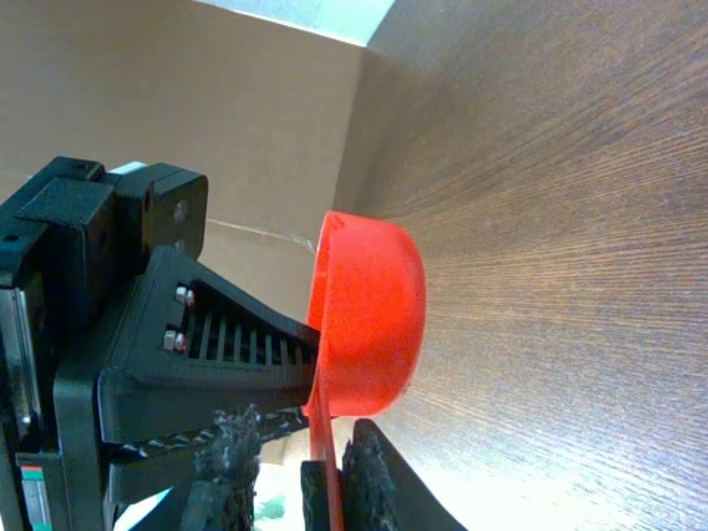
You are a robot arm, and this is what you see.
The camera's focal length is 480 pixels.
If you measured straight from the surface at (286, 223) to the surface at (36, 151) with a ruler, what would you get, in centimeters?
45.9 centimeters
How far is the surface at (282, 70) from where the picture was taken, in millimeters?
911 millimeters
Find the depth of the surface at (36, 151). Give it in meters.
0.782 meters
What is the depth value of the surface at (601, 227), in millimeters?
268 millimeters
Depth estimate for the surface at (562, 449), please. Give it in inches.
10.1 inches
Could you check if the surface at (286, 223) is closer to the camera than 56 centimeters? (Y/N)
N
